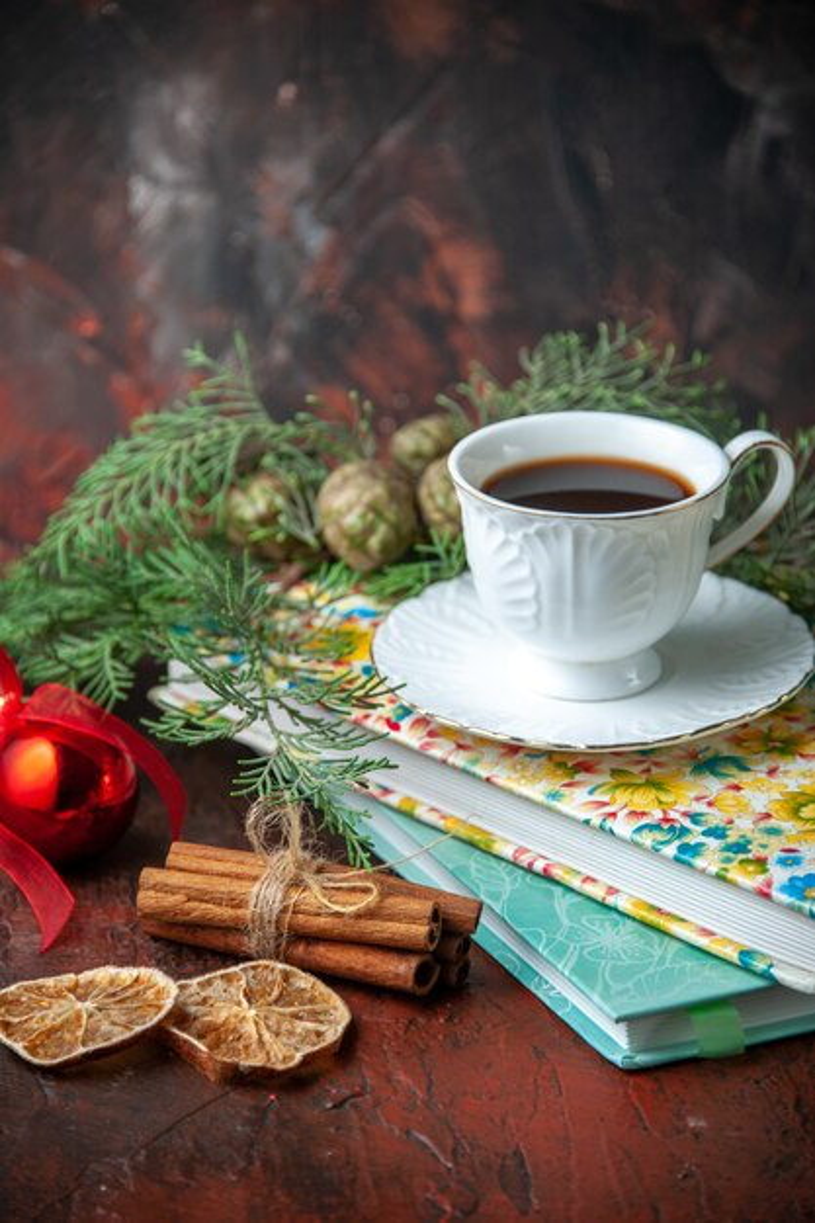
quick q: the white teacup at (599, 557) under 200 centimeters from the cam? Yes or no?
yes
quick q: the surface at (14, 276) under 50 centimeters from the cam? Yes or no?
no
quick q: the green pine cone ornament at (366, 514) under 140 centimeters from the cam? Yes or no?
yes
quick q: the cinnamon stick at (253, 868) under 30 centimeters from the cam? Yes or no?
no
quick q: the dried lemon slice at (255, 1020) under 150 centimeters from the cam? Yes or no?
yes
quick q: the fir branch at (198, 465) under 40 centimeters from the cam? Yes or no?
no
